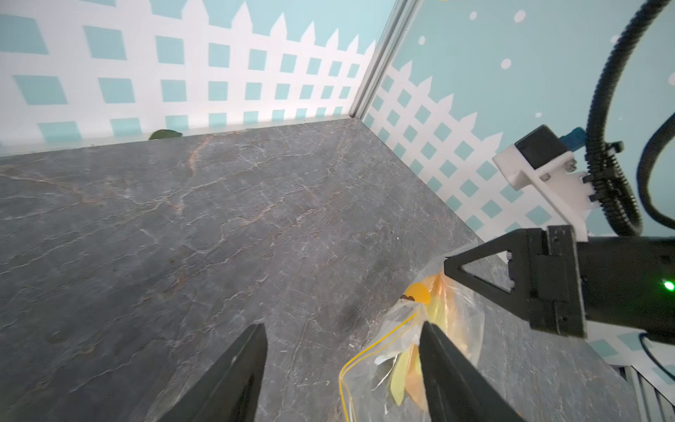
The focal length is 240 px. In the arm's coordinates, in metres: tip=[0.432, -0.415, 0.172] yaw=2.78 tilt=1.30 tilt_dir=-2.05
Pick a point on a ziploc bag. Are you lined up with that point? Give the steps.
Ziploc bag: at (380, 380)
Where the gripper would land, going straight down: (266, 404)
Gap right in the image ≈ 0.108 m
Gap up in the image ≈ 0.023 m
Image right, in the arm's axes = (cos(yaw), sin(yaw)) = (cos(2.78), sin(2.78)) = (-0.935, 0.354)
Image up, in the arm's axes = (-sin(yaw), cos(yaw)) = (-0.354, -0.935)
Move = gap right × image right + gap up × image up = 0.108 × (-0.935, 0.354) + 0.023 × (-0.354, -0.935) = (-0.109, 0.017) m
Target = tip + move = (0.432, -0.415) + (-0.109, 0.017) = (0.323, -0.398) m
Distance to move = √((-0.109)² + 0.017²) = 0.110 m
Lined up (within 0.02 m)? 0.110 ≥ 0.02, so no
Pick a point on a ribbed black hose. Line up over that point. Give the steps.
Ribbed black hose: at (612, 188)
Where the gripper would land, going straight down: (266, 404)
Gap right in the image ≈ 0.193 m
Gap up in the image ≈ 0.101 m
Image right, in the arm's axes = (cos(yaw), sin(yaw)) = (cos(2.78), sin(2.78)) = (-0.935, 0.354)
Image up, in the arm's axes = (-sin(yaw), cos(yaw)) = (-0.354, -0.935)
Move = gap right × image right + gap up × image up = 0.193 × (-0.935, 0.354) + 0.101 × (-0.354, -0.935) = (-0.216, -0.026) m
Target = tip + move = (0.432, -0.415) + (-0.216, -0.026) = (0.216, -0.441) m
Distance to move = √((-0.216)² + (-0.026)²) = 0.218 m
Already lined up (within 0.02 m)? 0.218 ≥ 0.02, so no
